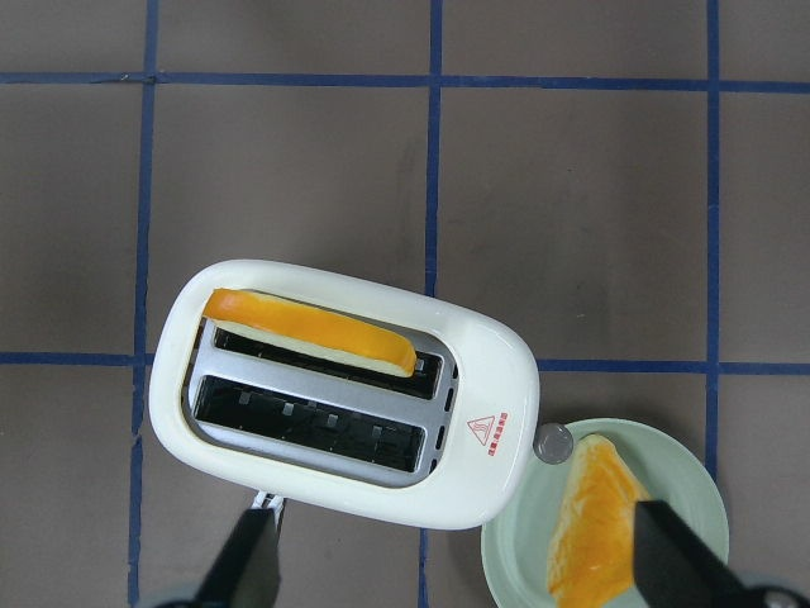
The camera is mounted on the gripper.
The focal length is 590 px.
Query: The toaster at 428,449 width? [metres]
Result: Approx. 0.128 metres
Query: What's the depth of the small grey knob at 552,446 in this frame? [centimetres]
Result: Approx. 35.0 centimetres
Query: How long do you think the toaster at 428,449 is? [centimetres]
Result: Approx. 21.8 centimetres
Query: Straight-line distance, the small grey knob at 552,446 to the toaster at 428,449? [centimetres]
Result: Approx. 7.7 centimetres
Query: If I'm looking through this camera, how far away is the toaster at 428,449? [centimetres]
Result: Approx. 33.2 centimetres
